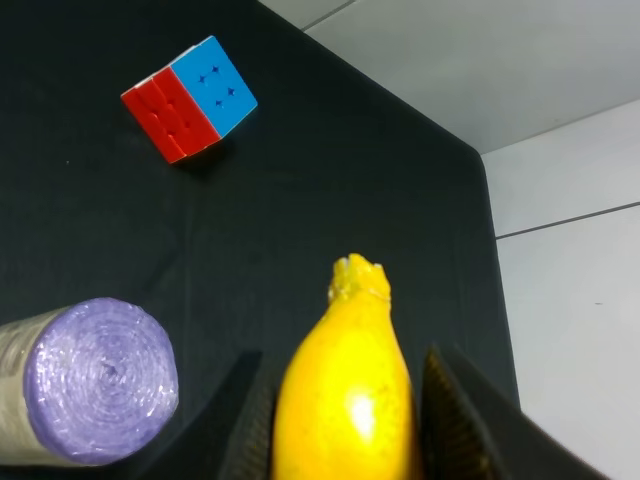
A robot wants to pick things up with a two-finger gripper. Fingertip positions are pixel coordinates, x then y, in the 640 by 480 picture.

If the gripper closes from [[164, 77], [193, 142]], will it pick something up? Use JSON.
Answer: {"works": false, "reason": "too_narrow"}

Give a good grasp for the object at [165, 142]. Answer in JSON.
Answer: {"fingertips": [[155, 53], [222, 149]]}

